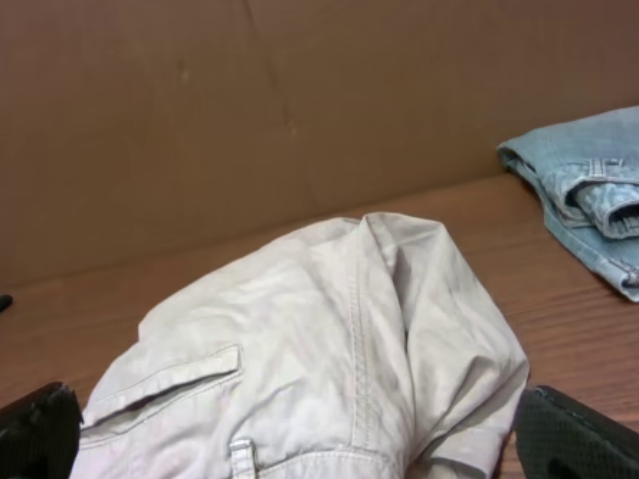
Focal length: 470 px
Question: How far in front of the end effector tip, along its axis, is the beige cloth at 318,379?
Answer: Approx. 118 mm.

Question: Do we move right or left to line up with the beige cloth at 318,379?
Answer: Confirmed: right.

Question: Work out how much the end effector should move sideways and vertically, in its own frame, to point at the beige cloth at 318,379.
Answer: The gripper should go 11 mm right and 95 mm down.

